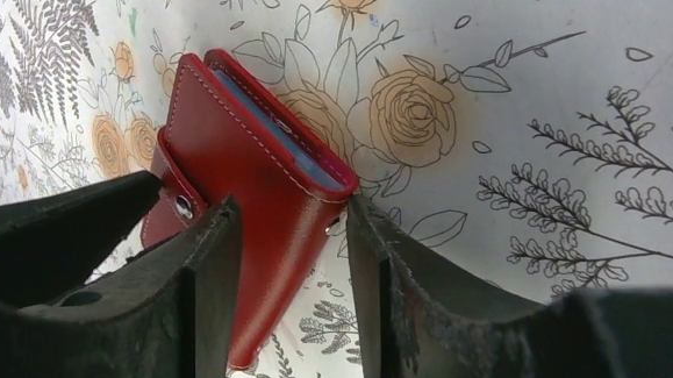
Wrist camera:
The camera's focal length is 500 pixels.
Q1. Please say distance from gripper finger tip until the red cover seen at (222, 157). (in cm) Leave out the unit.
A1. 3.5

